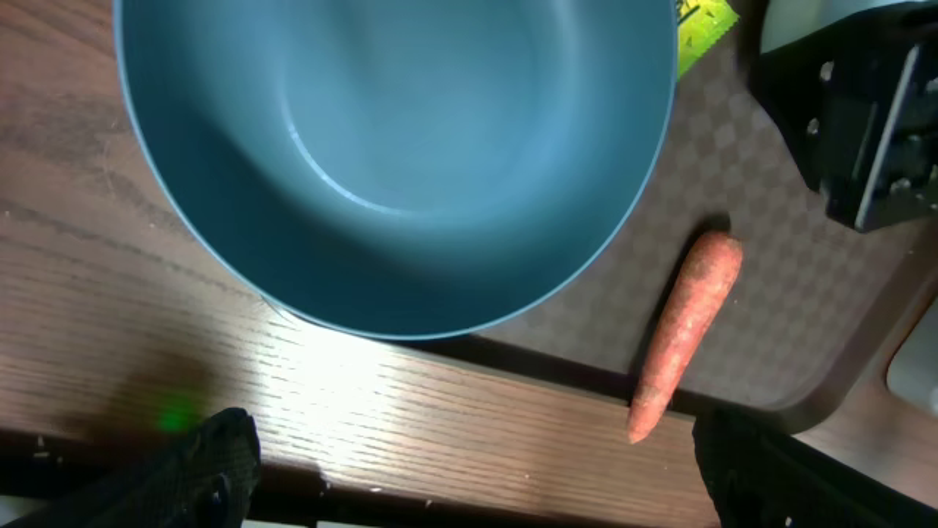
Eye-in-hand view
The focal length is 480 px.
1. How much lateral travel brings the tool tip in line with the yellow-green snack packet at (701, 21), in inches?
4.3 inches right.
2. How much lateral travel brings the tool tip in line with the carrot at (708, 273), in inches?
5.1 inches right.
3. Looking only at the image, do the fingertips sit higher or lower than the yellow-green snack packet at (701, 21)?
The fingertips are lower in the image.
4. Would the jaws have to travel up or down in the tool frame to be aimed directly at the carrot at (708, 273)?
It's down in the gripper's frame.
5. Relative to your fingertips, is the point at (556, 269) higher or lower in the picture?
The point at (556, 269) is higher in the picture.
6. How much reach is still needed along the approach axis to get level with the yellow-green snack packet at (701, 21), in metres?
Roughly 0.184 metres.
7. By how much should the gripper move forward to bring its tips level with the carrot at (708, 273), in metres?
0.162 metres ahead.
